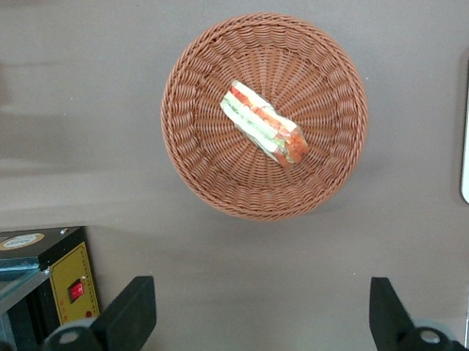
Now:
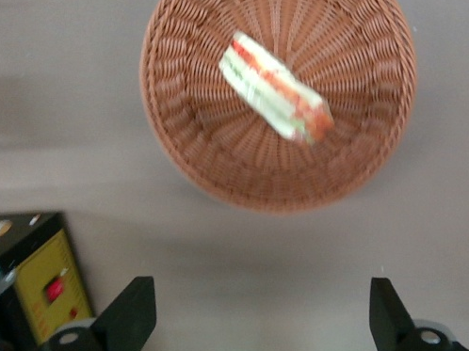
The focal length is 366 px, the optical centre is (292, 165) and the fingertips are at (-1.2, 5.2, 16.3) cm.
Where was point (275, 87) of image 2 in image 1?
[262, 118]
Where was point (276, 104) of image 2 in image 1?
[263, 130]
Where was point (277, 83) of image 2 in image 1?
[264, 115]
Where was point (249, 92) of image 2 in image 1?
[243, 122]
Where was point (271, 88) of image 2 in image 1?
[260, 119]
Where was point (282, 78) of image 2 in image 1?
[267, 111]
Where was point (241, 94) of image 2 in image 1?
[237, 124]
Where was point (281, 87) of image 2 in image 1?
[267, 118]
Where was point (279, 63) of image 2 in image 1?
[265, 101]
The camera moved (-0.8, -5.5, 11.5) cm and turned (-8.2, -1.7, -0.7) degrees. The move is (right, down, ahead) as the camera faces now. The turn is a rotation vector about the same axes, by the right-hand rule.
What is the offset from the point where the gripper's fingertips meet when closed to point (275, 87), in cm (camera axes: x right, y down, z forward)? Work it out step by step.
In image 1: (262, 118)
Lens distortion: small
With the camera's turn undone = (262, 118) rotated by (8.2, 1.7, 0.7) degrees = (273, 63)
Disparity in y = 63 - 87 = -24 px
Pixels from centre = 63 - 165 = -102 px
Depth = (focal length * move down - pixels from centre * move ahead) / disparity = (366 * (-5.5) - (-102) * 11.5) / (-24) = (-2013 - (-1173)) / (-24) = -840 / (-24) = 35.0 cm
Right of the camera = (x - centre x) * depth / focal length = (275 - 292) * 35.0 / 366 = -1.6 cm
Down from the camera = (y - centre y) * depth / focal length = (87 - 165) * 35.0 / 366 = -7.5 cm
From the fingertips = (right, down, depth) - fingertips = (-1.6, -7.5, 35.0) - (-1.2, 5.2, 16.3) = (-0.4, -12.7, 18.7) cm
Between the fingers? no
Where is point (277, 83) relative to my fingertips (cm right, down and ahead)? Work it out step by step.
In image 1: (264, 115)
Lens distortion: small
With the camera's turn undone = (264, 115) rotated by (8.2, 1.7, 0.7) degrees = (275, 60)
Disparity in y = 60 - 83 = -23 px
Pixels from centre = 60 - 165 = -105 px
Depth = (focal length * move down - pixels from centre * move ahead) / disparity = (366 * (-5.5) - (-105) * 11.5) / (-23) = (-2013 - (-1207.5)) / (-23) = -805.5 / (-23) = 35.0 cm
Right of the camera = (x - centre x) * depth / focal length = (277 - 292) * 35.0 / 366 = -1.4 cm
Down from the camera = (y - centre y) * depth / focal length = (83 - 165) * 35.0 / 366 = -7.8 cm
From the fingertips = (right, down, depth) - fingertips = (-1.4, -7.8, 35.0) - (-1.2, 5.2, 16.3) = (-0.2, -13.0, 18.7) cm
Between the fingers? no
